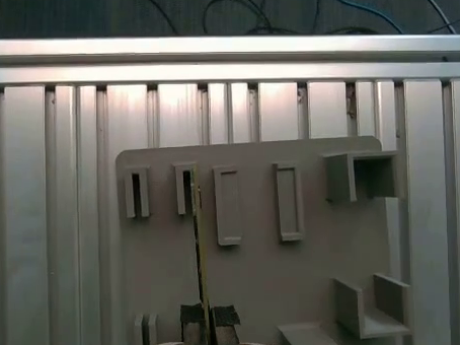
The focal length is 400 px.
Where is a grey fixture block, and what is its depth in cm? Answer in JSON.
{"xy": [380, 318], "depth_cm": 28.8}
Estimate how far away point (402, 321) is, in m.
0.274
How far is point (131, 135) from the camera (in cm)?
31.5
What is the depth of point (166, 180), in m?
0.306
